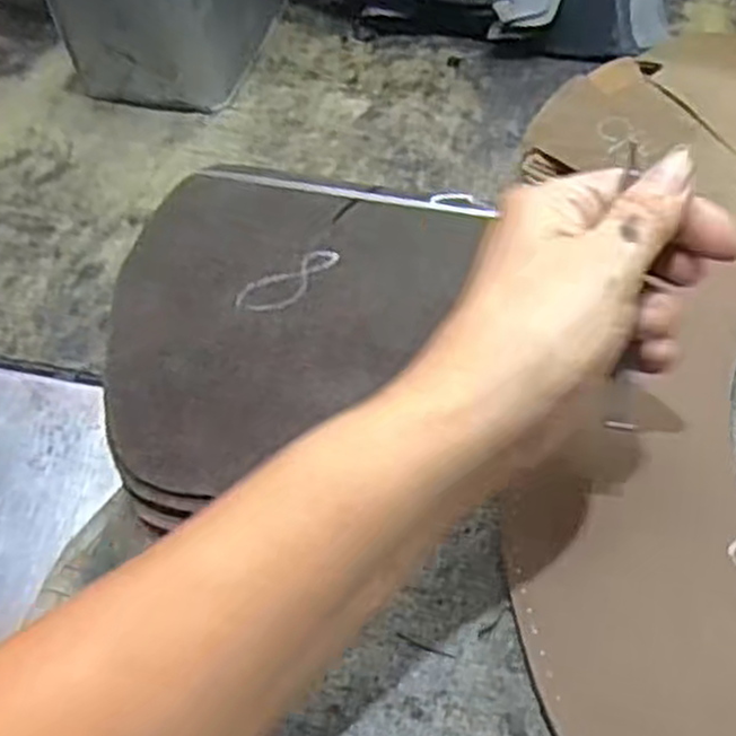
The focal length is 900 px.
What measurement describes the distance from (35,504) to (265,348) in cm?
16.9

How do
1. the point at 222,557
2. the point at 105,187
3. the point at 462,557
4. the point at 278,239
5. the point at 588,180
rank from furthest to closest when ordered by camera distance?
the point at 105,187 → the point at 278,239 → the point at 462,557 → the point at 588,180 → the point at 222,557

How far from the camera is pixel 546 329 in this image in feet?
0.754

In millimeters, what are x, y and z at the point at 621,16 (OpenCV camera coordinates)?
(193, -261, 671)

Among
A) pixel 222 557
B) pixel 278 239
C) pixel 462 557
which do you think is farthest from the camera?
pixel 278 239

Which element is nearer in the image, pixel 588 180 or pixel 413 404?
pixel 413 404

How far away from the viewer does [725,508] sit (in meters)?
0.315

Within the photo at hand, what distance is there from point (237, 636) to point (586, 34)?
0.568 m

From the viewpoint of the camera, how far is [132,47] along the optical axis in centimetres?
63.3

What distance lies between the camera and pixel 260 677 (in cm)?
23.0

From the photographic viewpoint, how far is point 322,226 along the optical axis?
0.411 meters

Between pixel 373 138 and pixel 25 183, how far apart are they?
0.223 metres

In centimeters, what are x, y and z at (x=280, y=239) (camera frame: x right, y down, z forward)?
(-3.5, -5.4, 40.7)

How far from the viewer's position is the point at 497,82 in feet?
2.123

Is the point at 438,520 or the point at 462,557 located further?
the point at 462,557

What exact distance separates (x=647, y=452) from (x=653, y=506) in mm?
24

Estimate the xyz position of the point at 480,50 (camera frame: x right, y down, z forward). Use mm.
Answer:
(87, -233, 679)

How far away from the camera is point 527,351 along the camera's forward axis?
22.9 cm

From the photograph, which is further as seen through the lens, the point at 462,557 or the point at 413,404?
the point at 462,557

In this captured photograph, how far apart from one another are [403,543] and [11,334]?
0.375 metres

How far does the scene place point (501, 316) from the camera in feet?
0.767

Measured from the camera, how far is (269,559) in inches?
8.86

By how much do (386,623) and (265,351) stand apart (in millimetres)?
121
